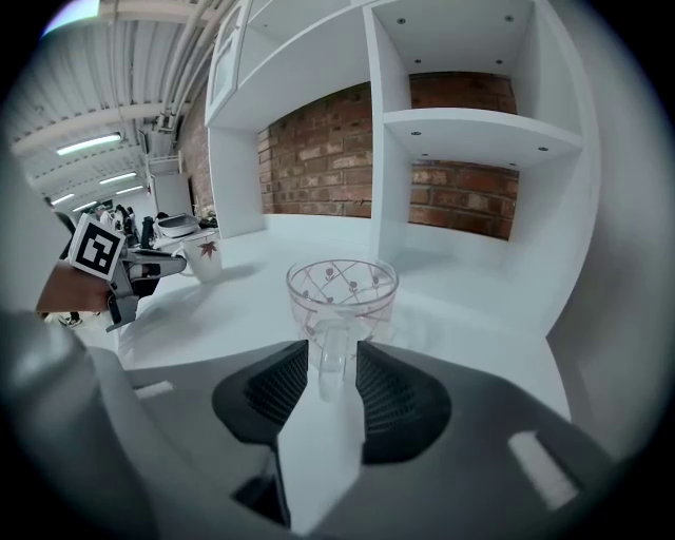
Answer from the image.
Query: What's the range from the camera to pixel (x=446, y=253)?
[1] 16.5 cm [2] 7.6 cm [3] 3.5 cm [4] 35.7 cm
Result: [4] 35.7 cm
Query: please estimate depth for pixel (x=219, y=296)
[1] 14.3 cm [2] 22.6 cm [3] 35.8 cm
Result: [2] 22.6 cm
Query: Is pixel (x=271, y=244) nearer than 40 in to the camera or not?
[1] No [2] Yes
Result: [2] Yes
